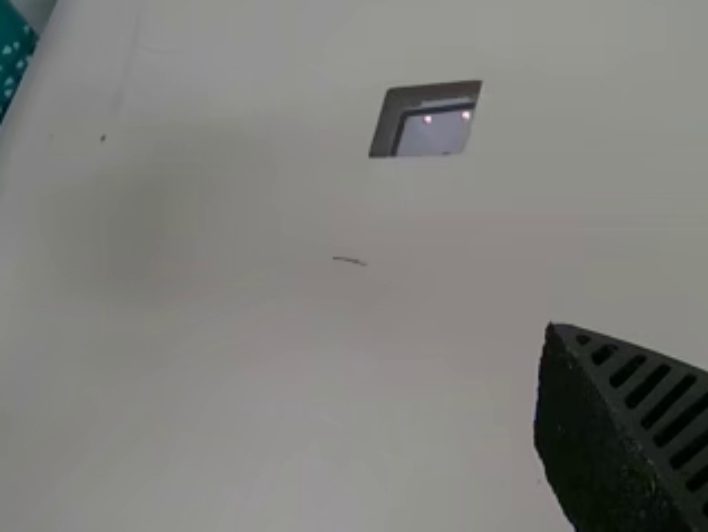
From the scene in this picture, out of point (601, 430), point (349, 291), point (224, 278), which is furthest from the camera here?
point (224, 278)

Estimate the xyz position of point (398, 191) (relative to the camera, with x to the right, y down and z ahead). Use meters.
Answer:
(0.025, -0.042, 0.522)

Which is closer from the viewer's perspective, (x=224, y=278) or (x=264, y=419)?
(x=264, y=419)

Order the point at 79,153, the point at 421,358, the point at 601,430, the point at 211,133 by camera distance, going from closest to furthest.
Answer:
the point at 601,430 < the point at 421,358 < the point at 211,133 < the point at 79,153

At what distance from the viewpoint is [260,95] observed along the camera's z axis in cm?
61.3

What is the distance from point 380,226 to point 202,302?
123 millimetres

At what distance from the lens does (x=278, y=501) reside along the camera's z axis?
1.489ft

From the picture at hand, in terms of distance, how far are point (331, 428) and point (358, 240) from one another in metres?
0.12

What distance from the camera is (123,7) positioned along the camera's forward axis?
0.73 metres

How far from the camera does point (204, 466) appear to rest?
1.592ft

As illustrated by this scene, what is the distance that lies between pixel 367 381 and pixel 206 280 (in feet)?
0.46

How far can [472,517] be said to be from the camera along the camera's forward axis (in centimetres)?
40.8

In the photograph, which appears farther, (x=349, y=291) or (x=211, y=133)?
(x=211, y=133)

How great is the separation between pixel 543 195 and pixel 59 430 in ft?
1.08

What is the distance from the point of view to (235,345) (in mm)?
517

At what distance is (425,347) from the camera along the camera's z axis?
1.521 feet

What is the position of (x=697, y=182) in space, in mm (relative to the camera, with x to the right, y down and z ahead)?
(167, -40, 446)

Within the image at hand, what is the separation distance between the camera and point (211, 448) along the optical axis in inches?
19.25

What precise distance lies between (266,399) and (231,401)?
24 millimetres

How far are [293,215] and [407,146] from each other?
8.0cm

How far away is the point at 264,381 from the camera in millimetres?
496

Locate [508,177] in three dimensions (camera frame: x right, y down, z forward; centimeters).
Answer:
(8.3, -4.7, 49.4)

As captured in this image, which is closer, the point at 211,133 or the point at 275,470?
the point at 275,470
